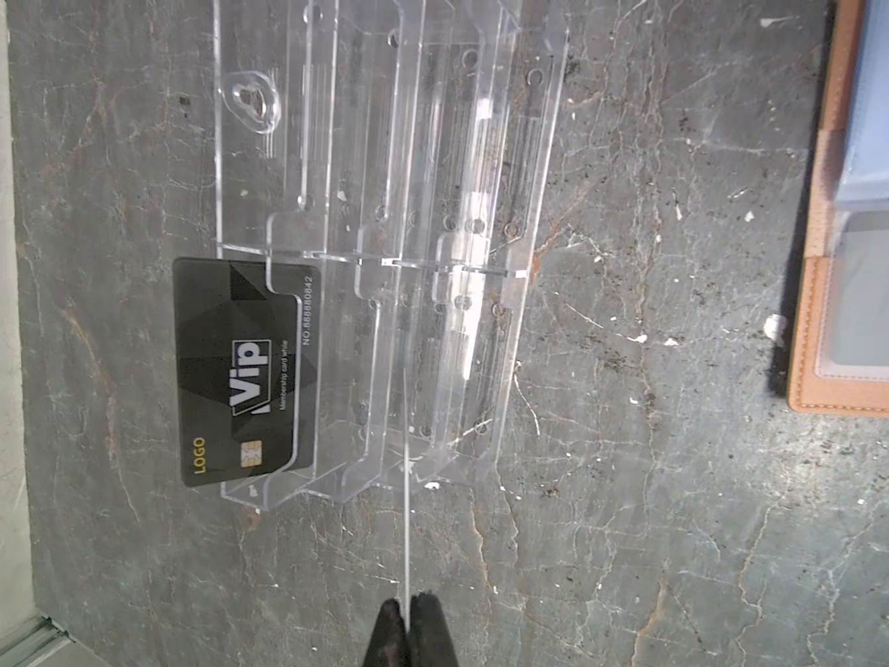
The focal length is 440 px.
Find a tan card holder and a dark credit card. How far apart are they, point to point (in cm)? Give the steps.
Tan card holder: pixel (817, 395), depth ≈ 17.8 cm
Dark credit card: pixel (248, 354), depth ≈ 17.7 cm
Gap across the image ≈ 23.0 cm
Depth gap = 17.8 - 17.7 = 0.1 cm
Distance = √(gap across the image² + depth gap²) = √(23.0² + 0.1²) = 23.0 cm
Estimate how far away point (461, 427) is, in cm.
25.0
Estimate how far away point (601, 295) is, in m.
0.21
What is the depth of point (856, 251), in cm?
16.5
